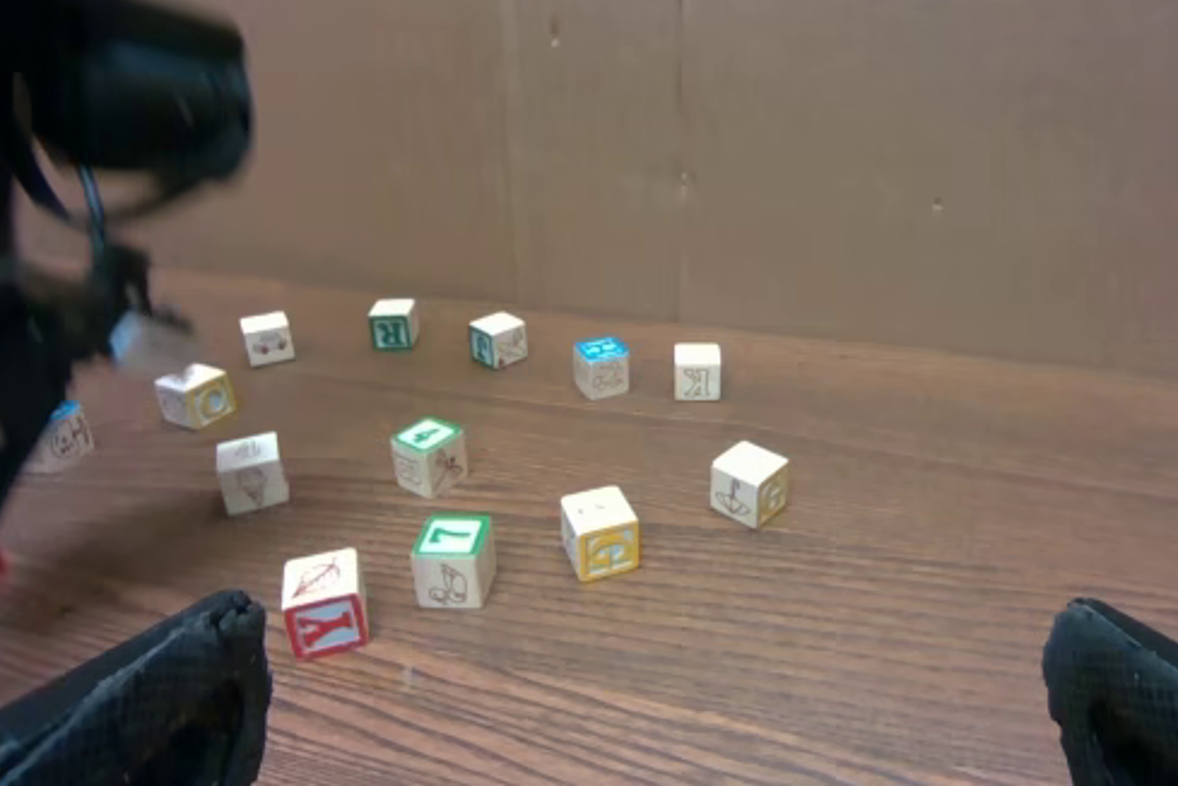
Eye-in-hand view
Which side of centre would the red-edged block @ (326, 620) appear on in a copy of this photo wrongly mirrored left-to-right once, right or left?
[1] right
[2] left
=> [1]
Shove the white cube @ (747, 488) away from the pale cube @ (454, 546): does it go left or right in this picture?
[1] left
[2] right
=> [2]
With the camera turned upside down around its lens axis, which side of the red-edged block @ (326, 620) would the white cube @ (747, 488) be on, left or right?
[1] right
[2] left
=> [2]
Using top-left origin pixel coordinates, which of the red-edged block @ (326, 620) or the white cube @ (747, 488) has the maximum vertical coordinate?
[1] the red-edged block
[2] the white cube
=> [1]
